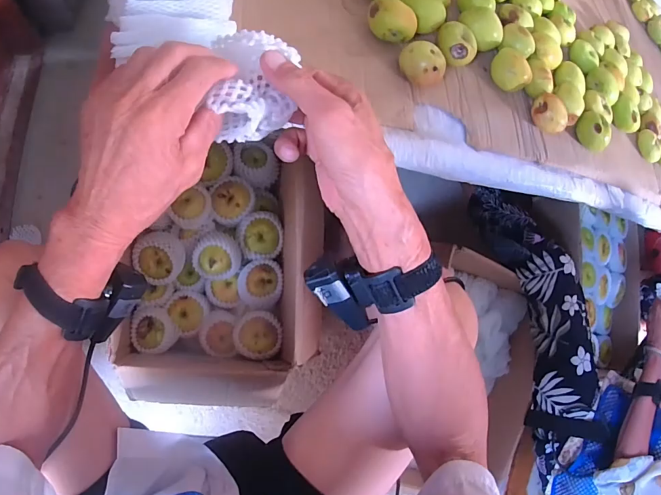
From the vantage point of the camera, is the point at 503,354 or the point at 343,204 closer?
the point at 343,204

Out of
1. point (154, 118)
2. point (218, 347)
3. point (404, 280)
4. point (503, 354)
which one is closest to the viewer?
point (154, 118)

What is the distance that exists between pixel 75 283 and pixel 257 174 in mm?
475

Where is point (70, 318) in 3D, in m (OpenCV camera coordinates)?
(-0.179, 0.048, 0.245)

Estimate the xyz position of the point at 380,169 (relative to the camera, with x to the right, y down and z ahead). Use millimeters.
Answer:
(35, -52, 277)

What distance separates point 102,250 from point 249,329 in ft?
1.362

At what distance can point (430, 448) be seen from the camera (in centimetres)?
33.8

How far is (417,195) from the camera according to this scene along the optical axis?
2.965 ft

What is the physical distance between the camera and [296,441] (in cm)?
46.4

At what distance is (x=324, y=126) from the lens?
26.6 centimetres

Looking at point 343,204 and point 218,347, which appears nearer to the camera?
point 343,204

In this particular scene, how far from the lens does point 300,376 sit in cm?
80.3

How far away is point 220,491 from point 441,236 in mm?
616

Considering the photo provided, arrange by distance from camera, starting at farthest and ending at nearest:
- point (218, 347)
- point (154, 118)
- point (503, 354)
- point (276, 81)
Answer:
point (503, 354) > point (218, 347) > point (276, 81) > point (154, 118)

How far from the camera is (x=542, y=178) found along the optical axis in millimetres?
538

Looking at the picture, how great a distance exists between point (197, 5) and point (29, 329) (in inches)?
15.36

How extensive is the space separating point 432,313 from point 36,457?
347 mm

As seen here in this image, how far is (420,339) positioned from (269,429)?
1.843 ft

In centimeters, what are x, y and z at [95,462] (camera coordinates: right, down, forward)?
(-23.1, 22.5, 33.8)

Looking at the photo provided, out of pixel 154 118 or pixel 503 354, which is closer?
pixel 154 118

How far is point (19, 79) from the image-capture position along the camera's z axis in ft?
2.221

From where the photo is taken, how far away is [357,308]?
0.346m

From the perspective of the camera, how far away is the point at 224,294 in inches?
27.30
